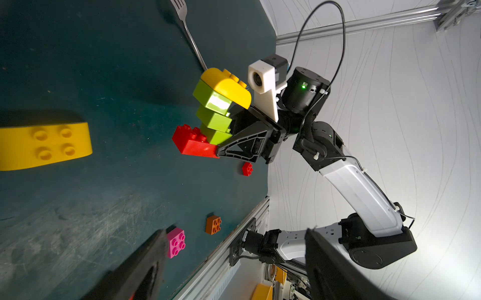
Relative to the gripper, how far over to the left or right is the fork? 0.087 meters left.
Relative to the gripper, how far over to the left or right is the red base brick? 0.056 meters left.
With 0.2 meters more along my pointing direction, would I still be short of the red base brick? No.
